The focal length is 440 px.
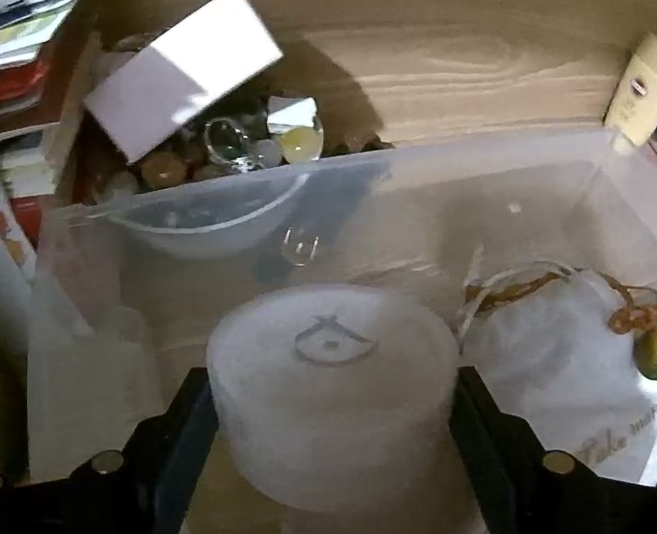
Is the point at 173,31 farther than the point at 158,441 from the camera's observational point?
Yes

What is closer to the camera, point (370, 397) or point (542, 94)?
point (370, 397)

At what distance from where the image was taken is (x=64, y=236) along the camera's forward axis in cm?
12.2

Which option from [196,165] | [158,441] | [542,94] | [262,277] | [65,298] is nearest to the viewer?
[158,441]

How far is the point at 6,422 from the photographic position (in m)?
0.134

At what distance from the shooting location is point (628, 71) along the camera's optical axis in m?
0.256

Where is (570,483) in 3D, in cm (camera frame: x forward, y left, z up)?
(6.5, -4.4, -4.0)

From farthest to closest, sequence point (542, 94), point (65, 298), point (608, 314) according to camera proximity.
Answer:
1. point (542, 94)
2. point (608, 314)
3. point (65, 298)

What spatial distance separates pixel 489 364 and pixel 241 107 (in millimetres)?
142

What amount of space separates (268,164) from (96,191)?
2.78 inches

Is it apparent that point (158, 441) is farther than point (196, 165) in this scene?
No

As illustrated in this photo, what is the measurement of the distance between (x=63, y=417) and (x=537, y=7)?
1.042ft

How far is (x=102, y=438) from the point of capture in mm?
108

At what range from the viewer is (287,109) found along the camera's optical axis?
0.185 m

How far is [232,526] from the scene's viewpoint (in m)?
0.141

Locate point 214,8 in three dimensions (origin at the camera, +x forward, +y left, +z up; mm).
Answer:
(130, 40, 90)

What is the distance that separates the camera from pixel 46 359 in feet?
0.309

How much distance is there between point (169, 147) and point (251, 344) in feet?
0.319

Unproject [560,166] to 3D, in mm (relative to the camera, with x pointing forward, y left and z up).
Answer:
(184, -109, 47)

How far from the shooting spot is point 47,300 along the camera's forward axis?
0.105 metres

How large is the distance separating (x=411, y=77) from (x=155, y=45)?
0.167 metres

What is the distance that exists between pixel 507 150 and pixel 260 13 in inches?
5.45

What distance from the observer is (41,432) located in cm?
8.2
